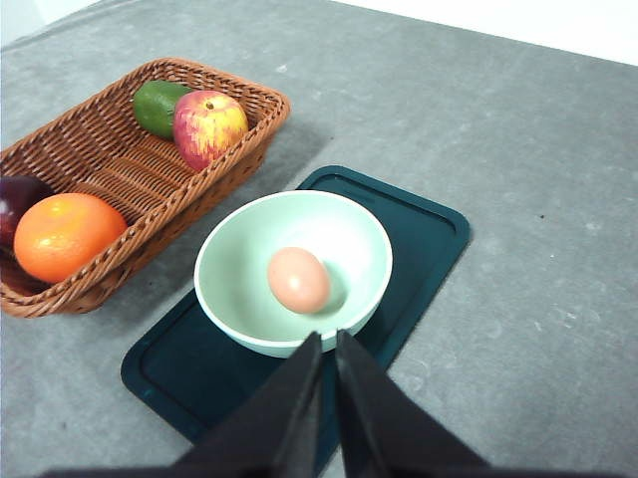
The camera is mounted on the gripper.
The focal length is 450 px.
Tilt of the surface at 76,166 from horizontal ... 86°
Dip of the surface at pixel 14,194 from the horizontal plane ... 29°
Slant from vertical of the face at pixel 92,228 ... 52°
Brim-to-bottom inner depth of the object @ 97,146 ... 6.0 centimeters
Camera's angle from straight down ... 41°
